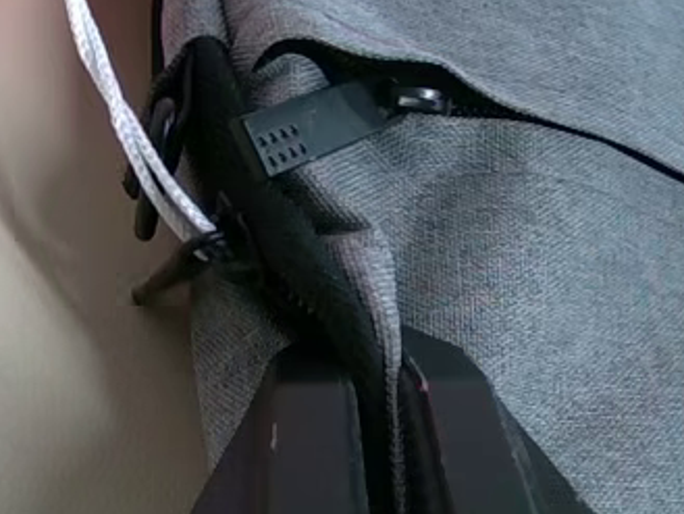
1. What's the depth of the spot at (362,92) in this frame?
Depth: 4.4 in.
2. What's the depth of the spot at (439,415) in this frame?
Depth: 2.9 in.
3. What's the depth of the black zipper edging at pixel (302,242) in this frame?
Depth: 3.5 in.
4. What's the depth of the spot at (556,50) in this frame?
Depth: 5.9 in.
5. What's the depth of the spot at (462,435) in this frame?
Depth: 2.8 in.
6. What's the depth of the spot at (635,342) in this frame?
Depth: 4.9 in.
